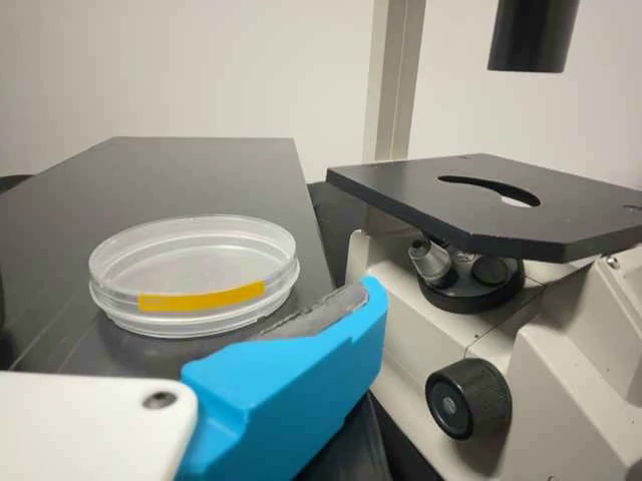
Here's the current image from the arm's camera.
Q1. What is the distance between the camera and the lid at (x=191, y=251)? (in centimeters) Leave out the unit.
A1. 25.0

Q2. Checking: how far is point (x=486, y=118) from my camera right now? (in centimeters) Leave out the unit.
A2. 106.4

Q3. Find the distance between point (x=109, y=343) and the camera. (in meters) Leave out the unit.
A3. 0.177

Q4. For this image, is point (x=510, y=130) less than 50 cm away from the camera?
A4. Nope

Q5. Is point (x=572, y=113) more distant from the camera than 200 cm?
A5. Nope

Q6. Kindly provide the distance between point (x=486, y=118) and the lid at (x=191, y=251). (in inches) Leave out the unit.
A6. 38.9

